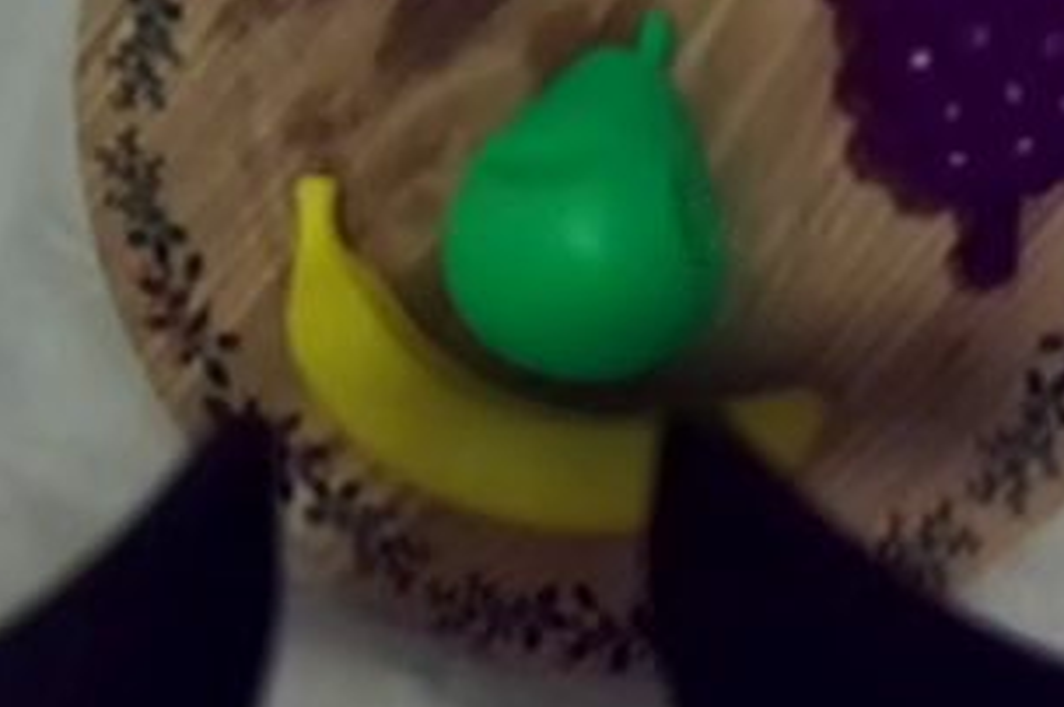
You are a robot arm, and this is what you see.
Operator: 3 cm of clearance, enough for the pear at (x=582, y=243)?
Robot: Nope
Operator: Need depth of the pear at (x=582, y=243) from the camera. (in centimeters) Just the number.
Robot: 31.1
